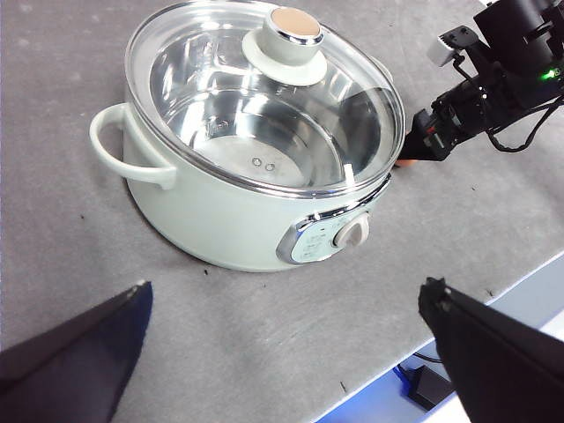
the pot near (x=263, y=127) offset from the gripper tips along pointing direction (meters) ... 0.356
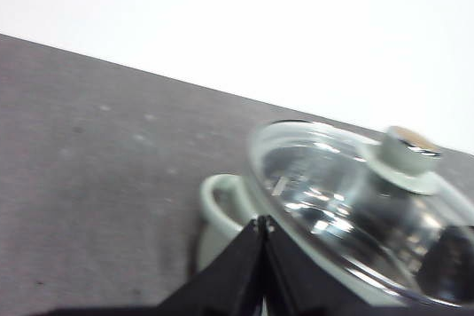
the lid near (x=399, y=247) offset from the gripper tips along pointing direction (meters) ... 0.246
